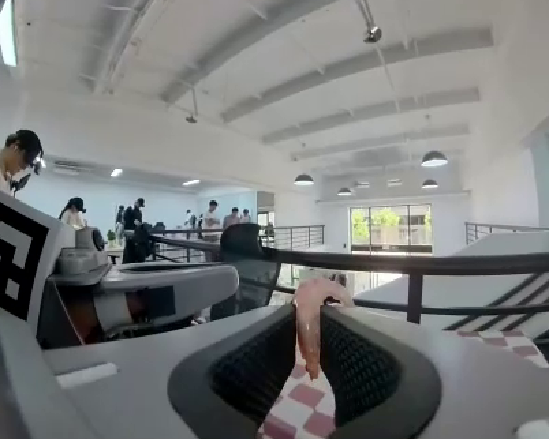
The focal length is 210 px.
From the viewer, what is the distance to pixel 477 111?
2771mm

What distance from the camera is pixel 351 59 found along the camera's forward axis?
2.61 meters

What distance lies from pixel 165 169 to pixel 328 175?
467.5cm

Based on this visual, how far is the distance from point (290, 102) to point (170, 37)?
2542 millimetres

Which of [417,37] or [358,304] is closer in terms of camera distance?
[358,304]

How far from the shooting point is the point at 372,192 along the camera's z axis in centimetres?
570.6

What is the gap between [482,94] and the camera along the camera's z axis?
7.500ft

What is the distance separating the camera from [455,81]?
2362mm

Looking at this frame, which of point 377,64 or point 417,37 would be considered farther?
point 377,64

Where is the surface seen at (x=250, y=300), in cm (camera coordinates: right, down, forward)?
(-12.5, 40.8, 102.2)

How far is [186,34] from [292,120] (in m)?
3.06

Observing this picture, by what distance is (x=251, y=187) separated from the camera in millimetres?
5439

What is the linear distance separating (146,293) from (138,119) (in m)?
4.67

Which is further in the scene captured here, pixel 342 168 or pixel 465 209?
pixel 342 168

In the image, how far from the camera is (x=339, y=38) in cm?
221.1

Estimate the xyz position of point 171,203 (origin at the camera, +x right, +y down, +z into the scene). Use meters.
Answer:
(-2.948, -0.412, 5.710)

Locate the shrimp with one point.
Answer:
(307, 323)

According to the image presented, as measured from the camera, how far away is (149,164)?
370.7 cm
